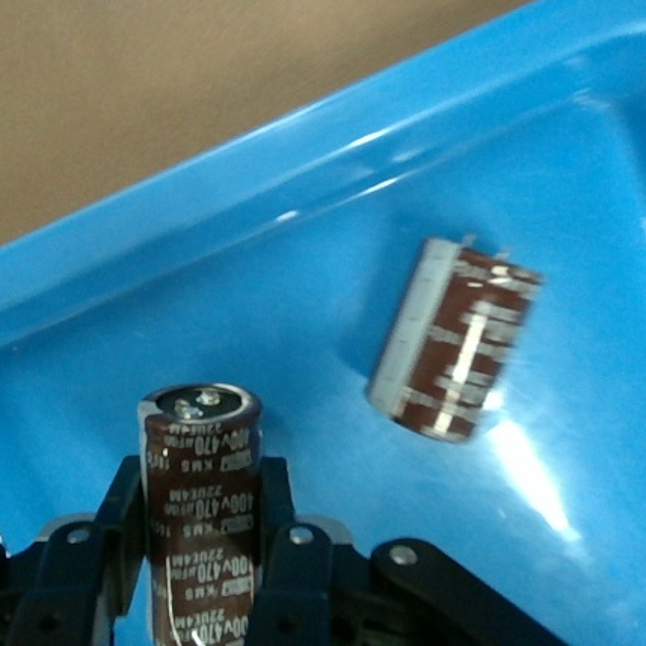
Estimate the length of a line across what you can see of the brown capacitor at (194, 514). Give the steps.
True span ~ 2.6 cm
Edge pixels: (145, 514), (257, 514)
Span in pixels = 257 - 145 = 112 px
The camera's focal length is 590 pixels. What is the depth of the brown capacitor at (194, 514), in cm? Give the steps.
Depth = focal length * true span / span in pixels = 590 * 2.6 / 112 = 13.7 cm
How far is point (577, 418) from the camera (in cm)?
16.7
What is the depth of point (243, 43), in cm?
15.7
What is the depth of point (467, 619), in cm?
9.2
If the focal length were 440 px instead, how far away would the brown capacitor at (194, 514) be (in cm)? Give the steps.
Depth = focal length * true span / span in pixels = 440 * 2.6 / 112 = 10.2 cm
